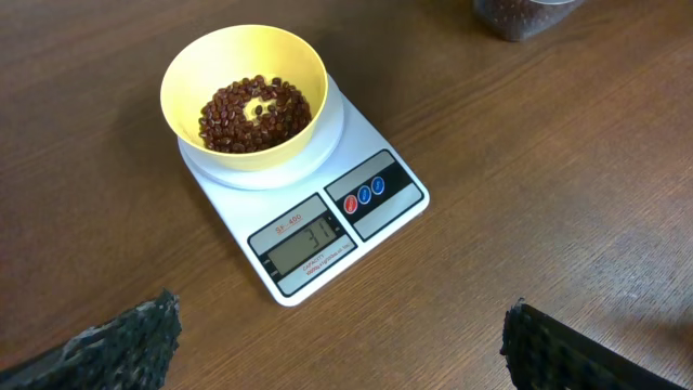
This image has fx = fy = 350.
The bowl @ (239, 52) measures 12cm across.
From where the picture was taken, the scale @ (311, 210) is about 28cm away.
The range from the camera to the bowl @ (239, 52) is 29cm.
